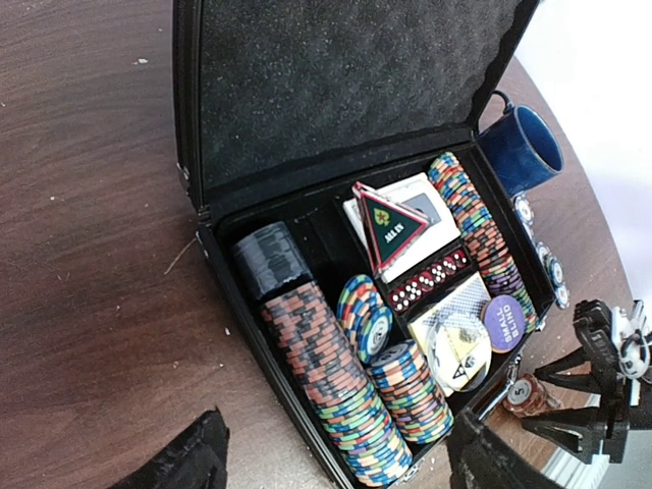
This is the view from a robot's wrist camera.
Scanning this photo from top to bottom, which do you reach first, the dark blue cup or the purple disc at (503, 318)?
the dark blue cup
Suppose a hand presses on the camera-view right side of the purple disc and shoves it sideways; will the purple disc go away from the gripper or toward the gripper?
toward the gripper
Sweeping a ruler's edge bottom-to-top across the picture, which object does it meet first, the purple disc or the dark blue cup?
the purple disc
